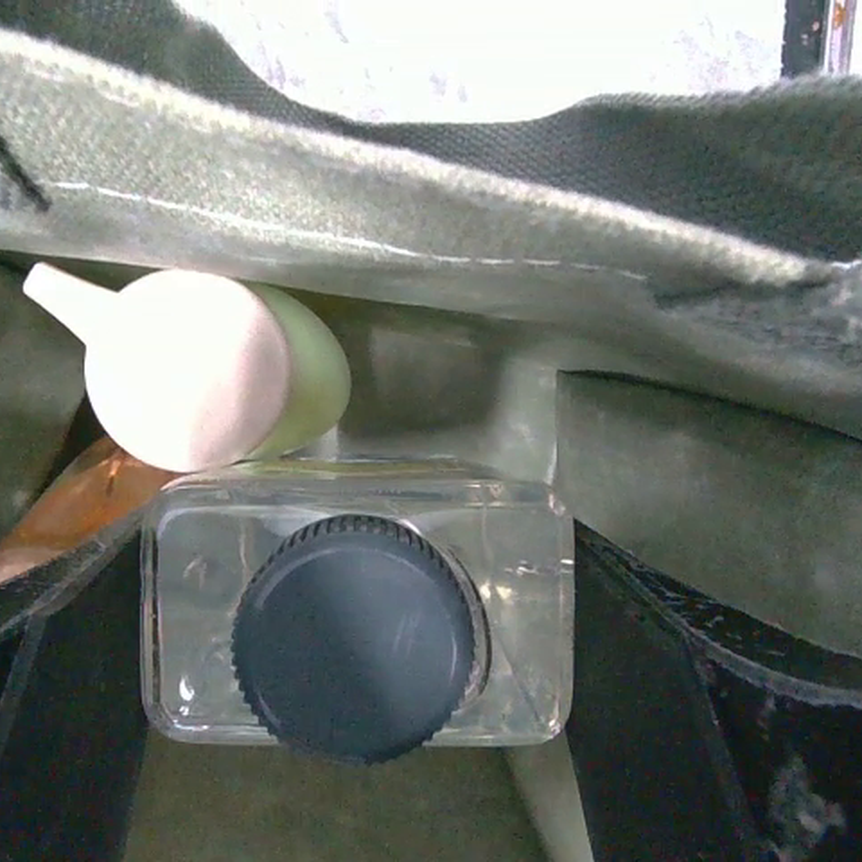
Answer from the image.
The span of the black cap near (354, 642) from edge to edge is 3.3 centimetres.
